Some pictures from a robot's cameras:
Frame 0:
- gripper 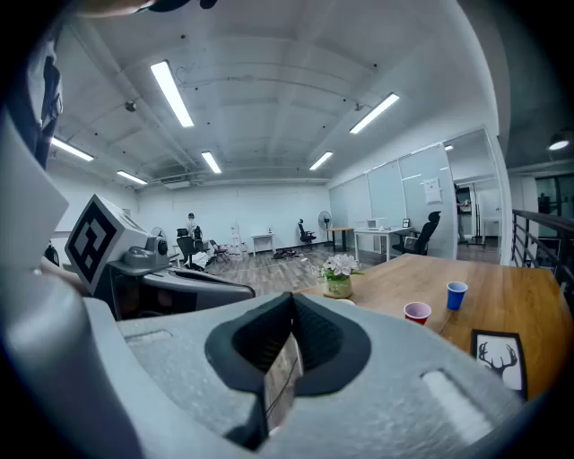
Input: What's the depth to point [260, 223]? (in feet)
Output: The camera is 17.0 feet from point [260, 223].
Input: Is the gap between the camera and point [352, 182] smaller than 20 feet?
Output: Yes.
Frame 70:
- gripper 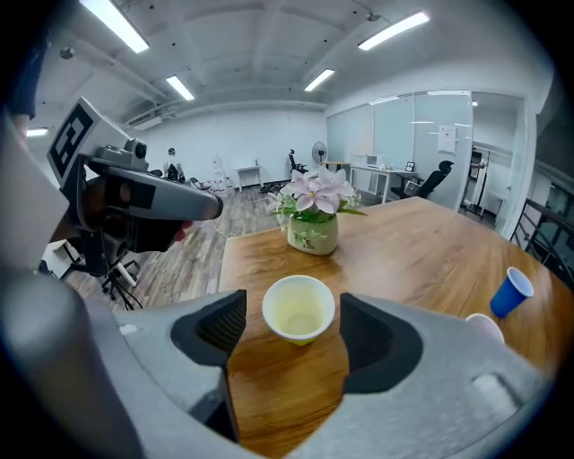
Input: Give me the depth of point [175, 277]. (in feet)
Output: It's about 3.9 feet away.
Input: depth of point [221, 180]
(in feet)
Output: Estimated at 12.9 feet.
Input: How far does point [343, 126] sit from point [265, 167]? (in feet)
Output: The distance is about 9.8 feet.
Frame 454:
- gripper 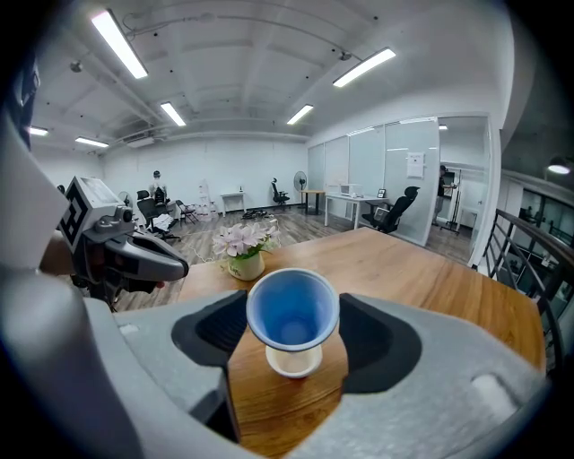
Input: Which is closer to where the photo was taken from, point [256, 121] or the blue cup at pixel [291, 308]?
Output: It looks like the blue cup at pixel [291, 308] is nearer.
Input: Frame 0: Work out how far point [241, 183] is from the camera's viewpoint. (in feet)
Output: 16.8 feet.
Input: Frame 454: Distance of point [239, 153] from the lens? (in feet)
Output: That's 14.4 feet.
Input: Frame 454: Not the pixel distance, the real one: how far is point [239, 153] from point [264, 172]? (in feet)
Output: Close to 3.8 feet.
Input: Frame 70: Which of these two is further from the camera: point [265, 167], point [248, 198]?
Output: Point [265, 167] is further.
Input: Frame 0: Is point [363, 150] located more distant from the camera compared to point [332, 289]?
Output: Yes.
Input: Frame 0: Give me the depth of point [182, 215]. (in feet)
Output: I'd say 14.8 feet.
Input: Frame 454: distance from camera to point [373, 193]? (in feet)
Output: About 9.6 feet.
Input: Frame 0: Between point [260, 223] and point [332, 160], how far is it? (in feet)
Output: Close to 12.8 feet.
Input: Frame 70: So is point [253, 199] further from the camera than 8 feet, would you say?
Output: Yes.
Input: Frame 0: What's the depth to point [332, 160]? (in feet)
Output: The depth is 16.8 feet.
